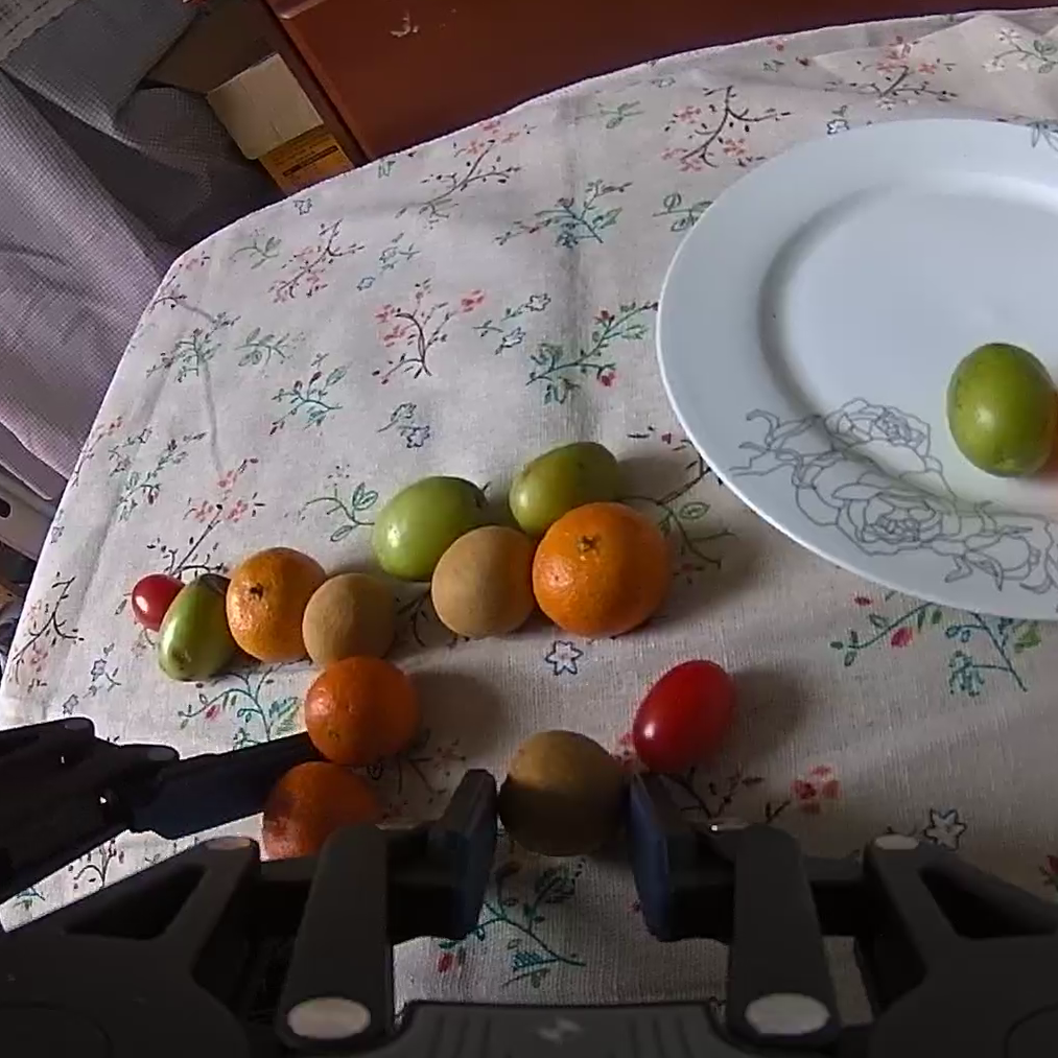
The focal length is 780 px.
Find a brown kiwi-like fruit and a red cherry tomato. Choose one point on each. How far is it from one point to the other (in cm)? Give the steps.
Brown kiwi-like fruit: at (564, 792), depth ≈ 13.9 cm
Red cherry tomato: at (682, 714), depth ≈ 16.6 cm
Difference across the image ≈ 2.8 cm
Depth difference = 16.6 − 13.9 = 2.7 cm
Total distance = √(difference across the image² + depth difference²) = √(2.8² + 2.7²) = 3.9 cm
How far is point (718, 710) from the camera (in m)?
0.17
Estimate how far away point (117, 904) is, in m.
0.07
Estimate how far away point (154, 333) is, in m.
0.37
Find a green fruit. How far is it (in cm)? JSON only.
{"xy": [1002, 409], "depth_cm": 15.4}
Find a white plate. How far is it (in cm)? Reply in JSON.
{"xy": [838, 217], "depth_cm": 22.8}
